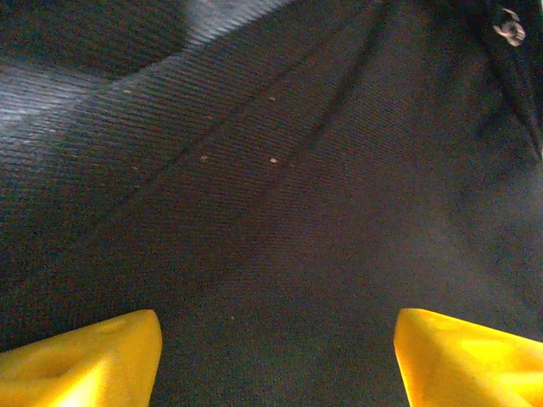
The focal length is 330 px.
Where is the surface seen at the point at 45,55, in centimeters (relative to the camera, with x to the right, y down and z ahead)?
(-4.8, -3.1, 7.0)

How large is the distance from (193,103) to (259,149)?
27 mm

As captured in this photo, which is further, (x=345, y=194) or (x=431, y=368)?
(x=345, y=194)

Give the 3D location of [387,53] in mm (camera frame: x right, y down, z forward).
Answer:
(48, -62, 139)

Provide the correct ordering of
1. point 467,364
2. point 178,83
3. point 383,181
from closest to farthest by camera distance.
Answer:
point 467,364 → point 178,83 → point 383,181

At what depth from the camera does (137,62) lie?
0.268 ft

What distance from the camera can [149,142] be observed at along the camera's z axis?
0.088 metres

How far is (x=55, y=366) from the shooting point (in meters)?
0.072

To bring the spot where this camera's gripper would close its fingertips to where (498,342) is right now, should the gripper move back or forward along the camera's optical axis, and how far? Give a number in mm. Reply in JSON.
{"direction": "back", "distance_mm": 23}

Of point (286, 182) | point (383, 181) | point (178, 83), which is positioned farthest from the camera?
point (383, 181)

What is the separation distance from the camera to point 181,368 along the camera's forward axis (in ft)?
0.334

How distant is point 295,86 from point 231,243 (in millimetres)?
58

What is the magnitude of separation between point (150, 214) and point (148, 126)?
0.024 metres

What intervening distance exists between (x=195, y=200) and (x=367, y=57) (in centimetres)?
9.0

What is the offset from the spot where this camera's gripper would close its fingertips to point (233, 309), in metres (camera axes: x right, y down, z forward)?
(-0.014, 0.001, 0.017)

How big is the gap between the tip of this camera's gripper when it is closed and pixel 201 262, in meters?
0.030

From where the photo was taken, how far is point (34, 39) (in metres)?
0.068

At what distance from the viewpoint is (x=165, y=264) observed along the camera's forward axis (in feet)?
0.314

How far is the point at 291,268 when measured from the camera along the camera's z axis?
123 mm

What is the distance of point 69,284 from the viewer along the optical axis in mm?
82

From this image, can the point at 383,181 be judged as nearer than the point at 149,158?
No

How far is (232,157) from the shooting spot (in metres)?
0.103

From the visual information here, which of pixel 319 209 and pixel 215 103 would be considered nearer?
pixel 215 103

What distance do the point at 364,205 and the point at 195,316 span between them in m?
0.083

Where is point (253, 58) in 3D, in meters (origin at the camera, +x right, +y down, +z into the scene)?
(-0.006, -0.044, 0.101)

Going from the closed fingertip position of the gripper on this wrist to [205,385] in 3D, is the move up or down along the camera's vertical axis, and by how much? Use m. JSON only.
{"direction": "down", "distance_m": 0.025}
